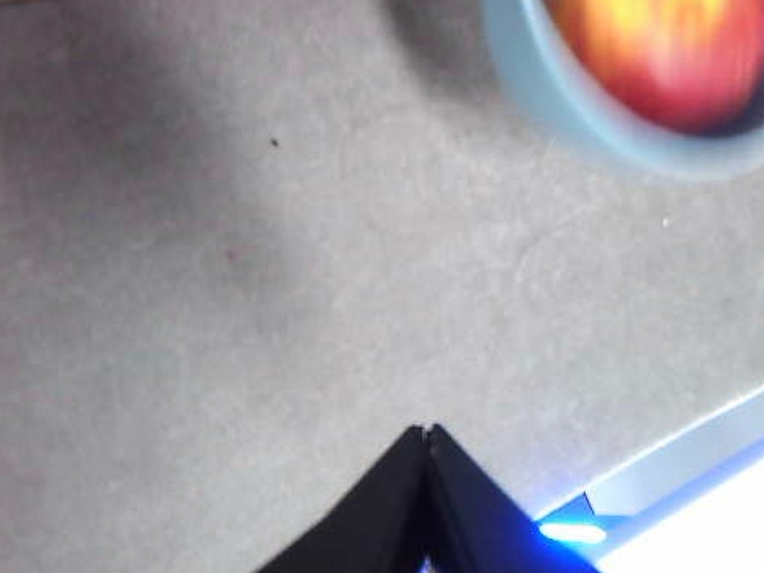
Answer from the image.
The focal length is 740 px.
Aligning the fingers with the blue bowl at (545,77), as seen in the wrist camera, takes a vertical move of 5.2 centimetres up.
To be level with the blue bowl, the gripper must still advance 16.8 centimetres.
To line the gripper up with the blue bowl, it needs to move 4.2 centimetres right.
